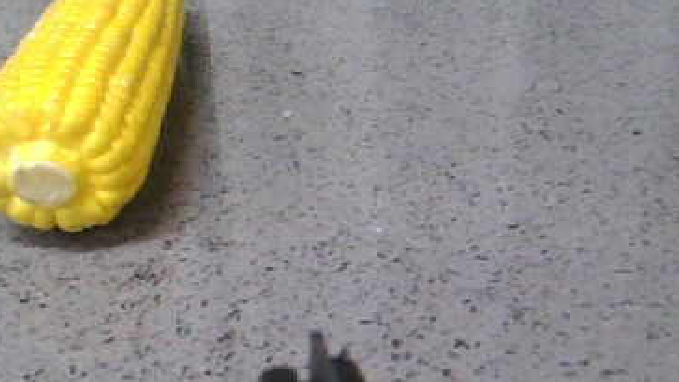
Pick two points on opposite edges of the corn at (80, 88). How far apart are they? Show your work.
Real size ≈ 4.7 cm
Opposite edges: (3, 67), (163, 112)
Size in the image = sqrt((163 - 3)^2 + (112 - 67)^2) = 166 px
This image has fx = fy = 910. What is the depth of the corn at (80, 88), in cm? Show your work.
Depth = focal length * real size / size in the image = 910 * 4.7 / 166 = 25.8 cm
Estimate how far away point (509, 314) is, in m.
0.227
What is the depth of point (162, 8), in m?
0.322
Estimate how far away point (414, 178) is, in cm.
28.4
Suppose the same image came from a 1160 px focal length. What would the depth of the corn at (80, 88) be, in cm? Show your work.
Depth = focal length * real size / size in the image = 1160 * 4.7 / 166 = 32.8 cm
